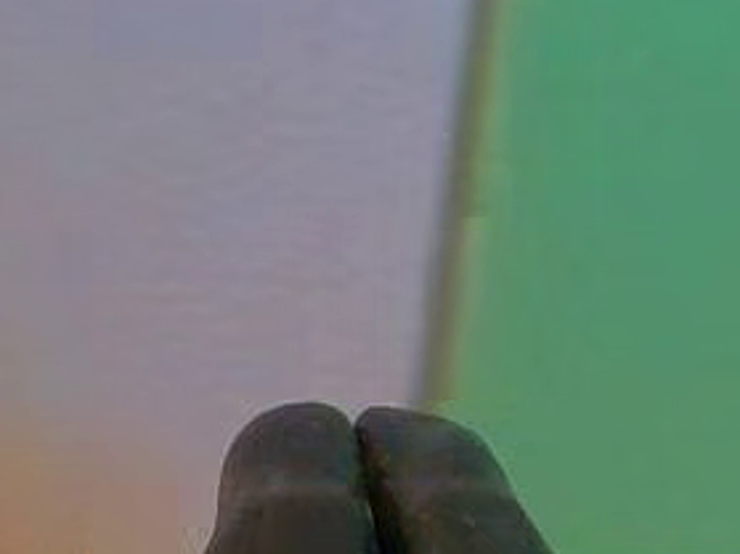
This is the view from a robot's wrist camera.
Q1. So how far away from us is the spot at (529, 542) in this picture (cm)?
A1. Looks like 7.4 cm.

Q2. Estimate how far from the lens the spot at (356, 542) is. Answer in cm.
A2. Depth: 7.2 cm.

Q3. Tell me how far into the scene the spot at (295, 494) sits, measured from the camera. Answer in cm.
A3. About 7.6 cm.

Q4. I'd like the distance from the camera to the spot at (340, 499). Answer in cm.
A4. Close to 7.6 cm.

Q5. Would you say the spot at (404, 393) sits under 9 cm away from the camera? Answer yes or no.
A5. no

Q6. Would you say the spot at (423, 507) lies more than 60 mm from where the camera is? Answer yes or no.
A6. yes

